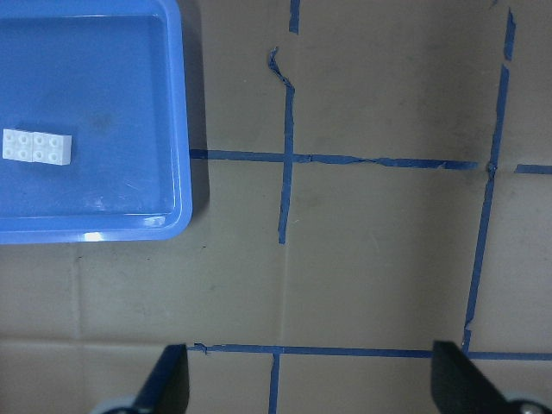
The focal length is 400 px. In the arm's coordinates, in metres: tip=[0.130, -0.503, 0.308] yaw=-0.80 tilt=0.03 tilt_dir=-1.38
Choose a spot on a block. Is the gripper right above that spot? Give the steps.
Block: at (15, 141)
Where the gripper would land: (282, 223)
Gap right in the image ≈ -0.283 m
Gap up in the image ≈ 0.101 m
Image right, in the arm's axes = (cos(yaw), sin(yaw)) = (cos(-0.80), sin(-0.80)) = (0.697, -0.717)
Image up, in the arm's axes = (-sin(yaw), cos(yaw)) = (0.717, 0.697)
Move = gap right * image right + gap up * image up = -0.283 * (0.697, -0.717) + 0.101 * (0.717, 0.697) = (-0.125, 0.273) m
Target = tip + move = (0.130, -0.503) + (-0.125, 0.273) = (0.005, -0.230) m
Distance to move = sqrt((-0.125)^2 + 0.273^2) = 0.300 m
Lined up (within 0.02 m)? 0.300 >= 0.02, so no
